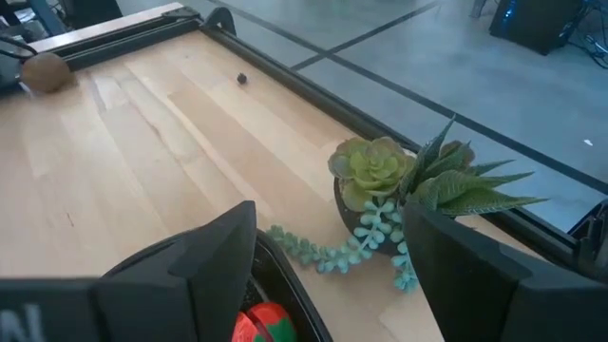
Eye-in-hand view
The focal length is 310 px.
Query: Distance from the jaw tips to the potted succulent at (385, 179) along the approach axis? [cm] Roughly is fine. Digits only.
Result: 12
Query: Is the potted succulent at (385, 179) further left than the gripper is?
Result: No
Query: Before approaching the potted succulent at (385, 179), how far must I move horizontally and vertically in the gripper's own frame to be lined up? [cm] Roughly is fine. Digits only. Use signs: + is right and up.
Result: (5, -3)
